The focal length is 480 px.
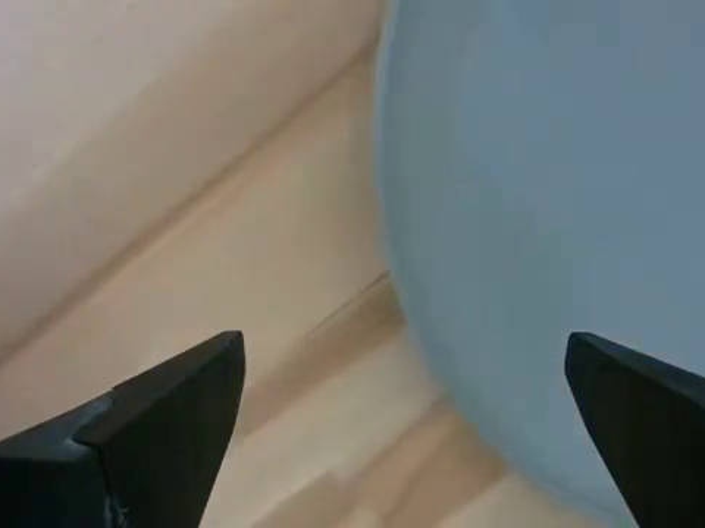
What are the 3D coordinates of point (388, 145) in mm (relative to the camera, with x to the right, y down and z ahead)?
(10, -33, 133)

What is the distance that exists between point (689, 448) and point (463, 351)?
0.088m

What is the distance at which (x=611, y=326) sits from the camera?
15.7 centimetres

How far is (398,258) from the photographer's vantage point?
0.144 meters

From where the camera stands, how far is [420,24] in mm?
127

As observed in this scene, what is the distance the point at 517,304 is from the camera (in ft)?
0.506

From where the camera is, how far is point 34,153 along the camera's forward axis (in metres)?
0.138

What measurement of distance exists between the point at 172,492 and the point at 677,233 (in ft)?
0.529

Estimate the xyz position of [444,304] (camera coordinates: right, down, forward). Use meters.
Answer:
(0.030, 0.013, 0.153)

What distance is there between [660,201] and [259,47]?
0.132m

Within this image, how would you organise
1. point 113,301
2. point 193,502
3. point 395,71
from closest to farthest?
point 193,502 → point 395,71 → point 113,301

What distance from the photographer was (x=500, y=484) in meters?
0.169

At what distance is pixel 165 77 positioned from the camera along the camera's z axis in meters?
0.135

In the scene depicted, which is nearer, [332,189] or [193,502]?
[193,502]

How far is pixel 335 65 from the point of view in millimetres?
136

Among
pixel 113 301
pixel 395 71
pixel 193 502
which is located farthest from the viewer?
pixel 113 301

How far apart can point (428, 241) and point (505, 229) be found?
25 millimetres

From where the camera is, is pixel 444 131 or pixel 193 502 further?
pixel 444 131

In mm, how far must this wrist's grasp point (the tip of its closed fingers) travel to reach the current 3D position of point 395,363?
50

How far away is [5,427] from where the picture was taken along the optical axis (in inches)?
6.16

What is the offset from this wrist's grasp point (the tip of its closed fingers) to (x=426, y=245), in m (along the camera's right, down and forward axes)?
(0.010, -0.026, 0.037)

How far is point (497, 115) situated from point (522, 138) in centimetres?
1.1

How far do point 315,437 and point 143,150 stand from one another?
0.106 metres

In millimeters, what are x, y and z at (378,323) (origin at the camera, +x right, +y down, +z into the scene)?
(8, 19, 154)

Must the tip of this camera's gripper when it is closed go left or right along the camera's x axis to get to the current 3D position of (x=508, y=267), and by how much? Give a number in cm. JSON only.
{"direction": "right", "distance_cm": 3.7}

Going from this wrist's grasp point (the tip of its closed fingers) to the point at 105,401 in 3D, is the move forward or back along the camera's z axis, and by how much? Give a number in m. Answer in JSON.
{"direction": "back", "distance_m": 0.038}

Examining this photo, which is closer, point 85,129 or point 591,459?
point 85,129
